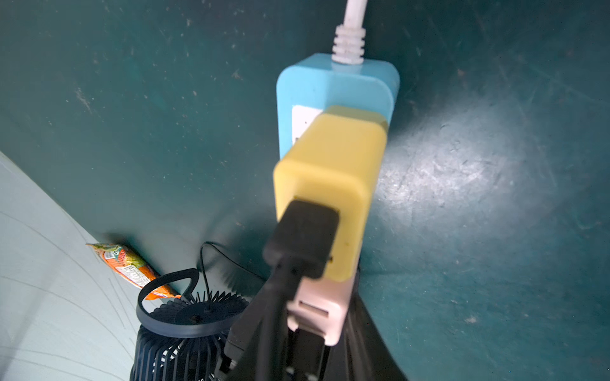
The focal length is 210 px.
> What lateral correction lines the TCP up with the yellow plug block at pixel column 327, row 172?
Right 0.5 cm.
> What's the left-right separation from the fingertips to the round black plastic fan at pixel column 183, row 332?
Left 13.0 cm.
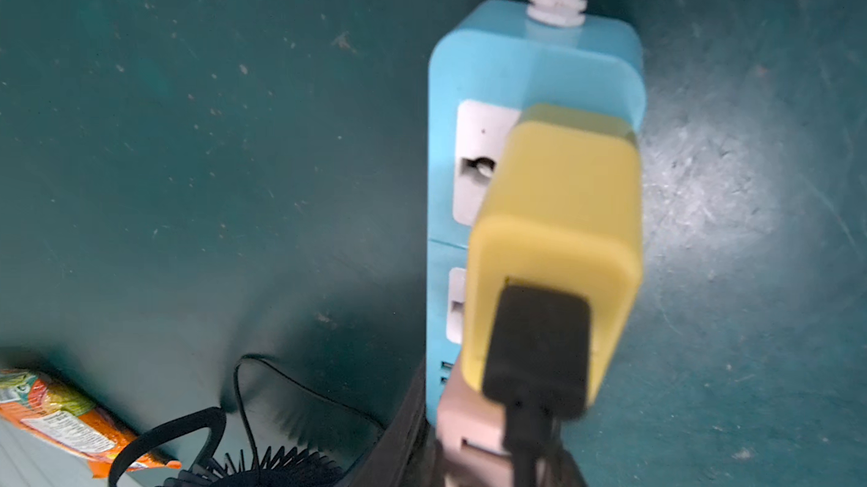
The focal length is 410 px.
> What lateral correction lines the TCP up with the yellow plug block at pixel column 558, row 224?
Right 1.3 cm.
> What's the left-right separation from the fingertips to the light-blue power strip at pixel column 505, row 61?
Right 0.4 cm.
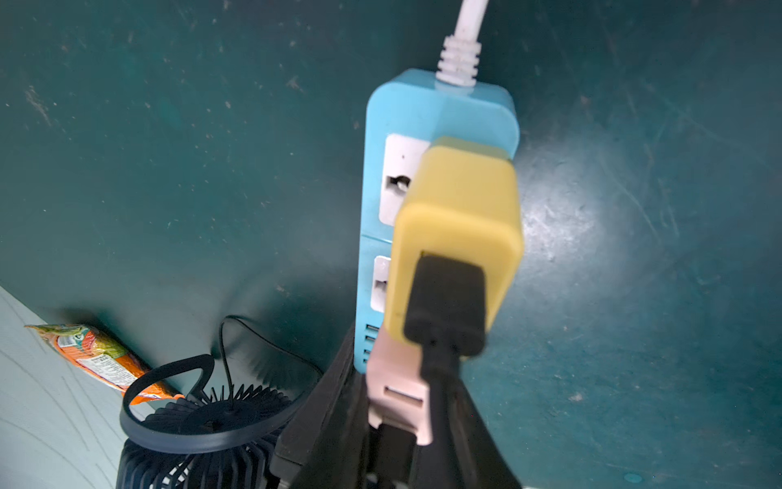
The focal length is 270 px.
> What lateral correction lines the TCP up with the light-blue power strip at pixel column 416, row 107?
Right 0.5 cm.
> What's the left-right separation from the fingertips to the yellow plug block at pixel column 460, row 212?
Right 1.4 cm.
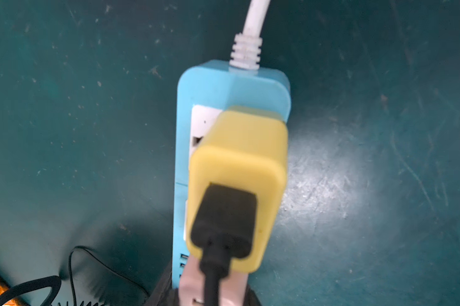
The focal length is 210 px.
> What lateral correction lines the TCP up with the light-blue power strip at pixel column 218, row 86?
Right 0.5 cm.
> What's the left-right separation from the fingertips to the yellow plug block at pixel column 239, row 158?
Right 1.0 cm.
